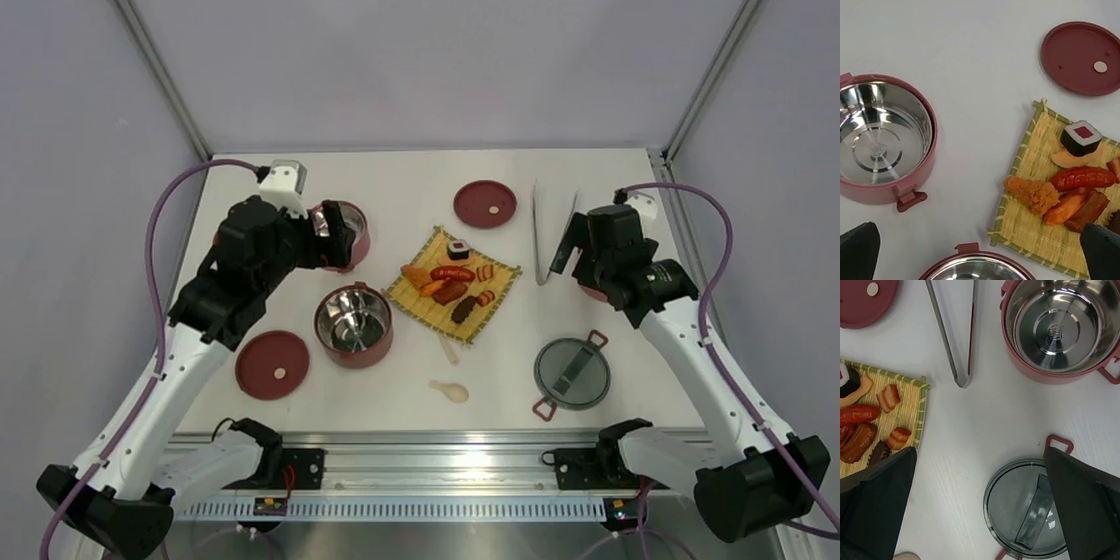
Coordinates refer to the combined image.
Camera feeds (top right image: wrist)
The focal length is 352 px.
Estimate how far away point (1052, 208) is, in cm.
44.2
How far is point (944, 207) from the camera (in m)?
0.447
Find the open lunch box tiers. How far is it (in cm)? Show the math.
Pixel: (872, 138)
Edges: (858, 201), (882, 75)
Size in the image = sqrt((882 - 858)^2 + (201 - 75)^2) = 128 px
Real size: about 15.3 cm
Distance = focal length * real size / size in the image = 352 * 15.3 / 128 = 42.1 cm
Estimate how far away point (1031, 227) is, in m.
0.450
